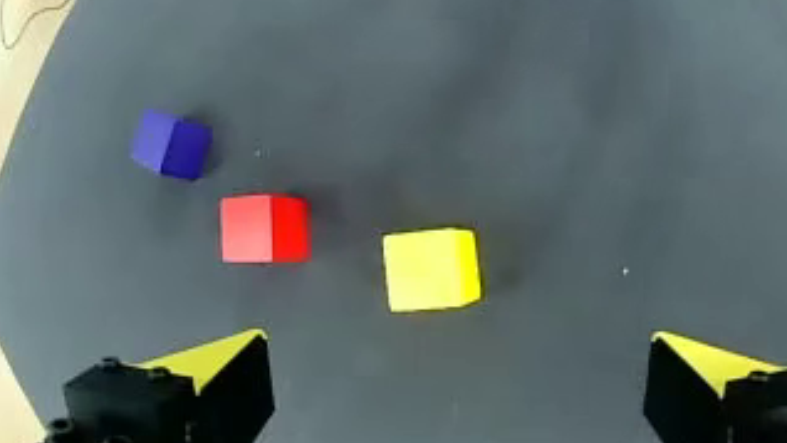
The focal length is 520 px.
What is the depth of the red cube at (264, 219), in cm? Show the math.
Actual size ≈ 2.9 cm
Endpoints: (264, 196), (264, 261)
Size in pixels = 261 - 196 = 65 px
Distance from the camera = focal length * actual size / size in pixels = 520 * 2.9 / 65 = 23.2 cm
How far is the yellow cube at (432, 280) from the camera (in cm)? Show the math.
Actual size ≈ 3.0 cm
Endpoints: (428, 230), (435, 309)
Size in pixels = sqrt((435 - 428)^2 + (309 - 230)^2) = 79 px
Distance from the camera = focal length * actual size / size in pixels = 520 * 3.0 / 79 = 19.7 cm
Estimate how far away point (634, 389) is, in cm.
19.1
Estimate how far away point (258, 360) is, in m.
0.098
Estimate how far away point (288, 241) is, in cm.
22.8
